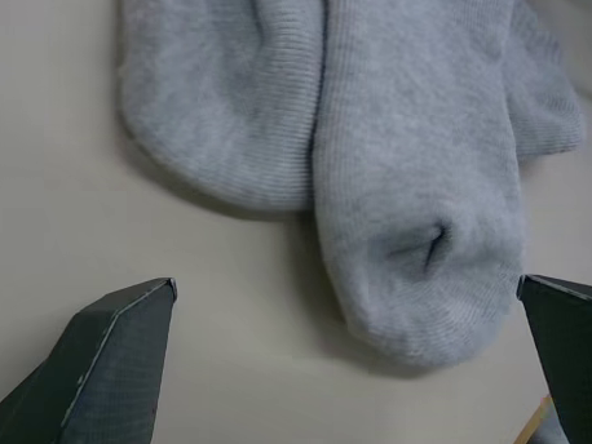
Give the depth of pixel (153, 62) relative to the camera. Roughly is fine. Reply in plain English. The distance between the lens and pixel (153, 62) is 0.10 m.
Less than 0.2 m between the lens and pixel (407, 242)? yep
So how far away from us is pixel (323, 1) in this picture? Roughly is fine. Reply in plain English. The z-distance from the camera to pixel (323, 1) is 0.12 m.
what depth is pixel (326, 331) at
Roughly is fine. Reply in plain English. The distance from the camera to pixel (326, 331) is 0.12 m.
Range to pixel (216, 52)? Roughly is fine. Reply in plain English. The camera sees pixel (216, 52) at a depth of 0.11 m.
